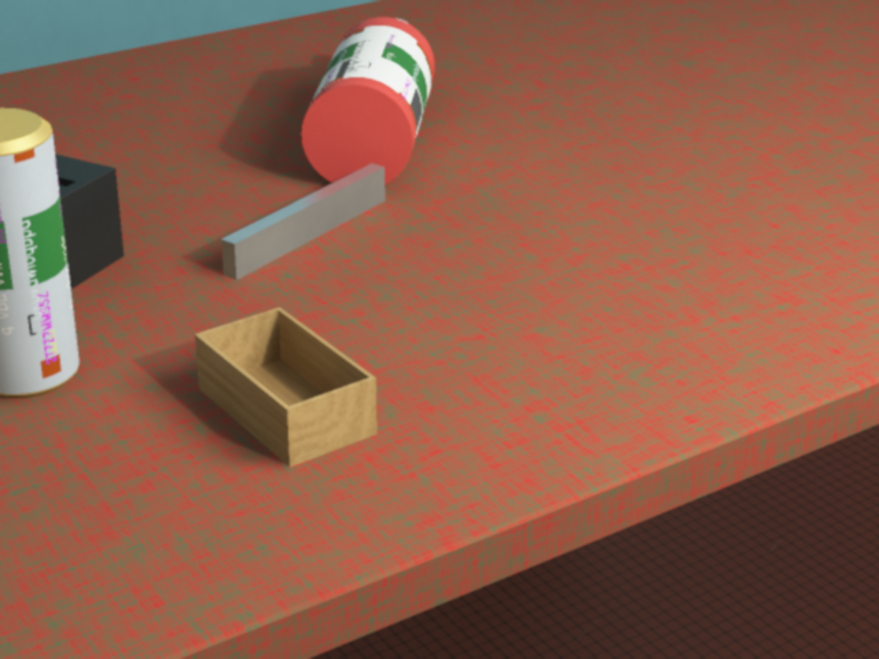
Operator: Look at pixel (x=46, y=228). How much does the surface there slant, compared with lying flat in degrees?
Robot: 90 deg
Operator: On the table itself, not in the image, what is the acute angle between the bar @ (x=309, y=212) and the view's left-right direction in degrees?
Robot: 54 deg
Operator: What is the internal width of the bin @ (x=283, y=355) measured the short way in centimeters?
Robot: 4.4 cm
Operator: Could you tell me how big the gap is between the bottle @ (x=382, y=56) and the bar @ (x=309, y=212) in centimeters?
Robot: 0.9 cm
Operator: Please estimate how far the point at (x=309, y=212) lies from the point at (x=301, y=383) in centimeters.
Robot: 16.8 cm
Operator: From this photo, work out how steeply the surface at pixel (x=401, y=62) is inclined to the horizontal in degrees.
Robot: 36 deg
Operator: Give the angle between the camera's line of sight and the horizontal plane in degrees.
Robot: 29 deg
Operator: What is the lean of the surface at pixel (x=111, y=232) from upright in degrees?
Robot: 0 deg
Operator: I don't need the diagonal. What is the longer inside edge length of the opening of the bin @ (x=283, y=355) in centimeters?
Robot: 8.1 cm
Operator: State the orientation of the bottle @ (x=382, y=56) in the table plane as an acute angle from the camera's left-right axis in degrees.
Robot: 84 deg
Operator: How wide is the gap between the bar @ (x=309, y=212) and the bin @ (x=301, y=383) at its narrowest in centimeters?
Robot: 9.5 cm
